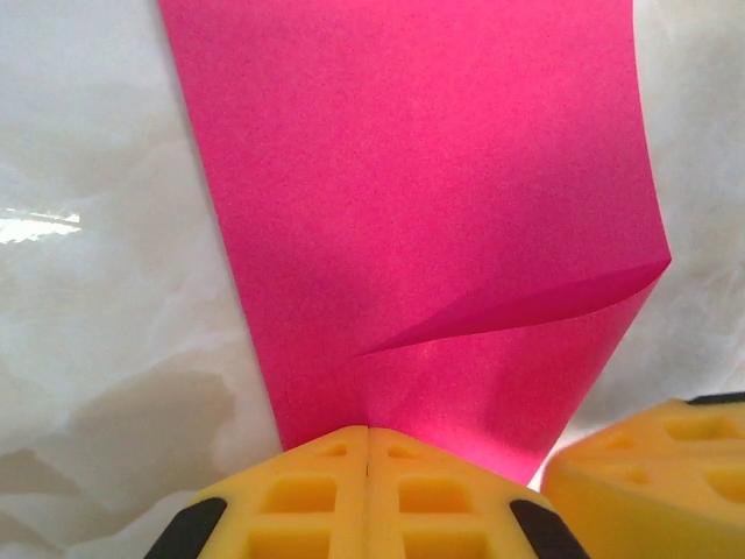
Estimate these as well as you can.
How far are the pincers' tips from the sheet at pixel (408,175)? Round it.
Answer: 6 cm
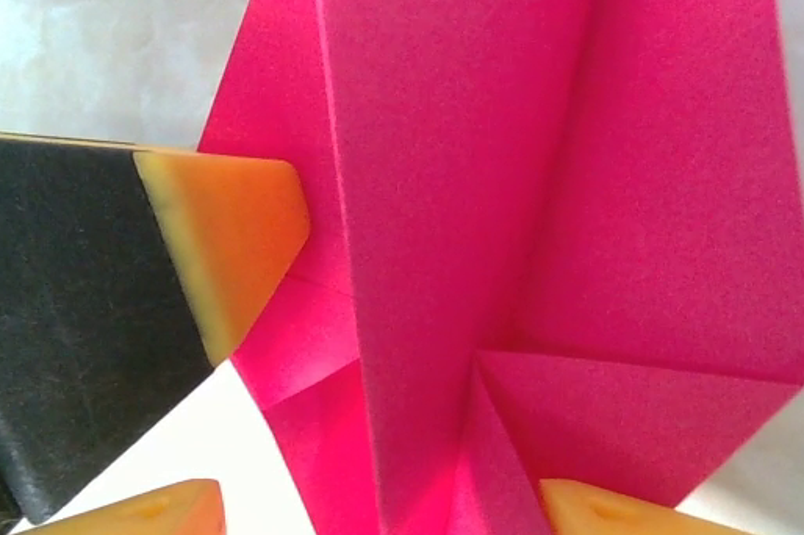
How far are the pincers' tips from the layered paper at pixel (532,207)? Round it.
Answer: 5 cm
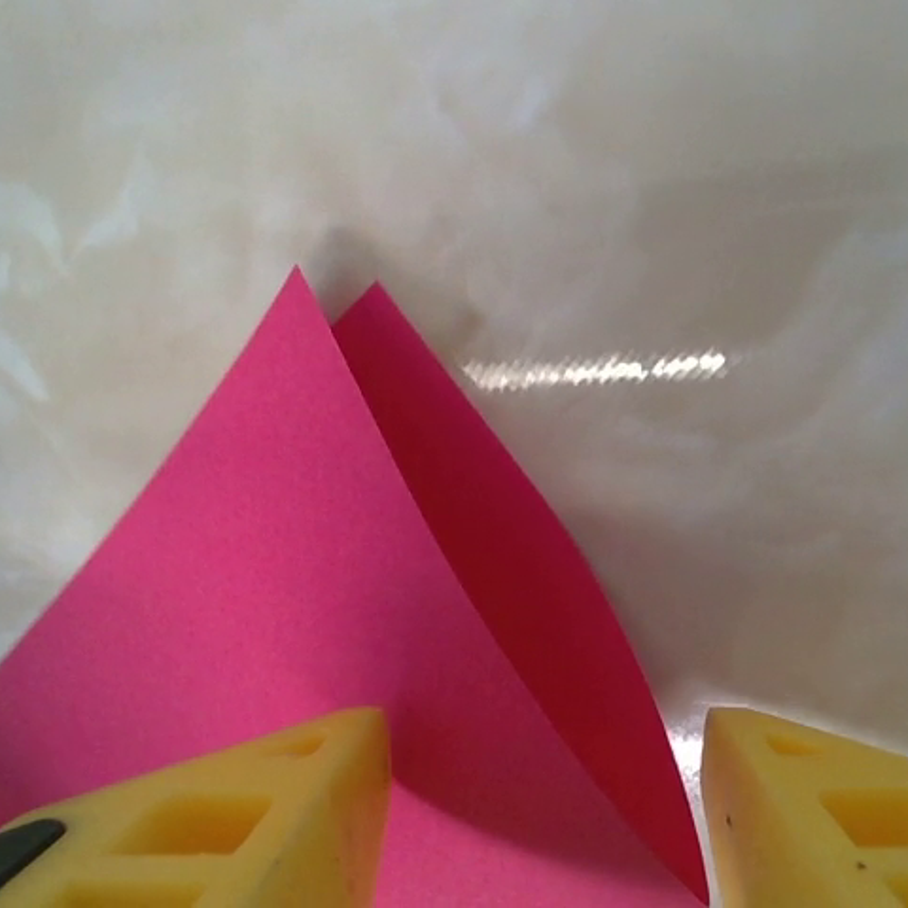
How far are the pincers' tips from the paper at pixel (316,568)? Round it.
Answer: 4 cm
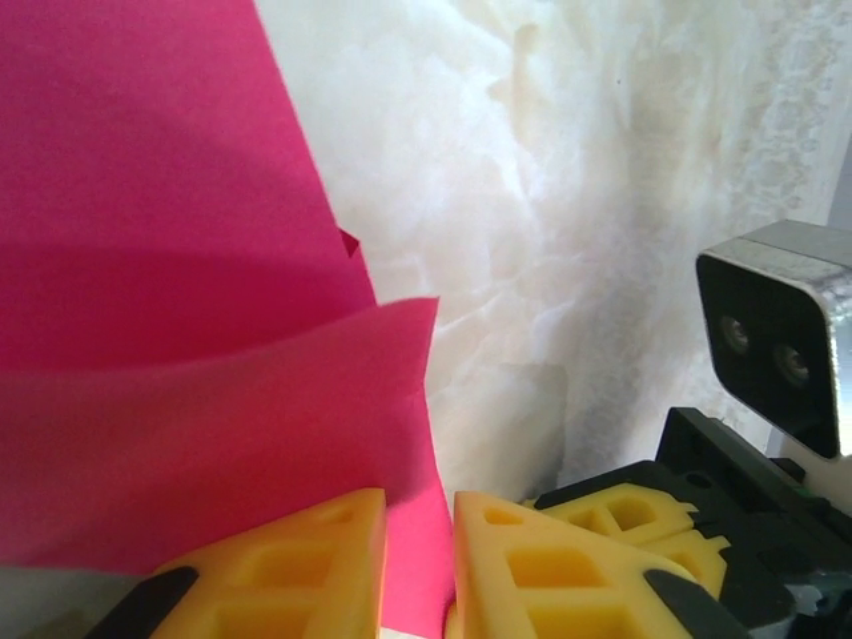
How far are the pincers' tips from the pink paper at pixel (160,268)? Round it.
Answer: 6 cm
